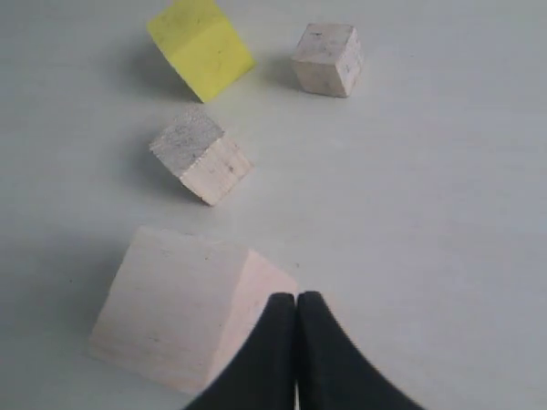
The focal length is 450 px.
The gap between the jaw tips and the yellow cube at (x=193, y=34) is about 31 cm.
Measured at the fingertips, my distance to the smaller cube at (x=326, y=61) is 26 cm.
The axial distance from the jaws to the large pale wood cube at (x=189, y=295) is 10 cm.
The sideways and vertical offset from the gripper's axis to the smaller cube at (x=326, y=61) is 3 cm right and 5 cm up.
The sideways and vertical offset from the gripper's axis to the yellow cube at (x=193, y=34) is 8 cm left and 7 cm up.
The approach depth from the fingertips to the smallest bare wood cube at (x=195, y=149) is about 21 cm.
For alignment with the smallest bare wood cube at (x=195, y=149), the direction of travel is left.
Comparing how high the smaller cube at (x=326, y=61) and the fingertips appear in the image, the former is higher.
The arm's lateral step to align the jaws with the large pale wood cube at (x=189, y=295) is 5 cm left.
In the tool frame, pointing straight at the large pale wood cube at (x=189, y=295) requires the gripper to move down.
